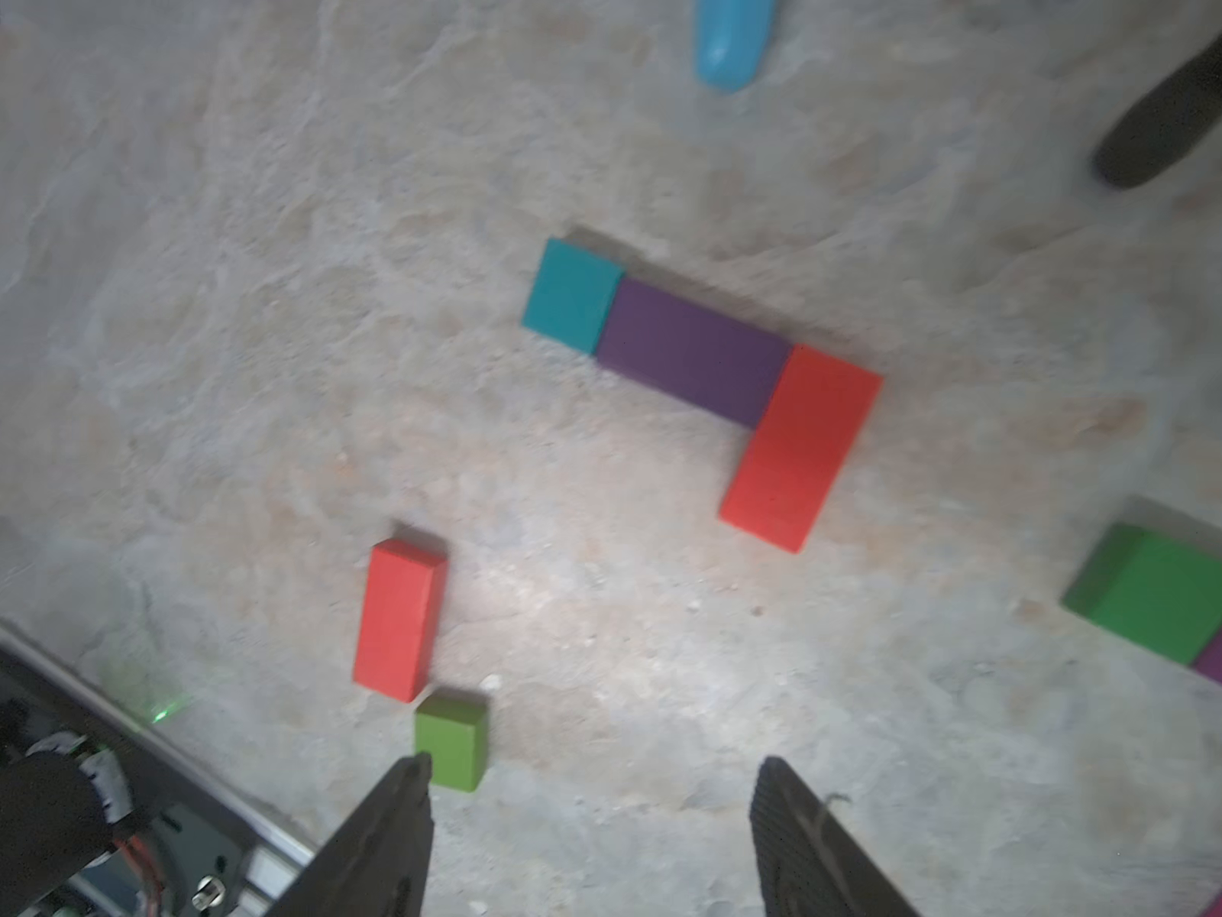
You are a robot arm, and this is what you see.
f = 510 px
### The purple bar @ (694, 350) and the teal square @ (572, 296): distance in cm?
4.7 cm

### depth from camera for the purple bar @ (694, 350)
[cm]
17.5 cm

### Would you mind estimating how wide the red bar @ (800, 448) is in cm?
3.0 cm

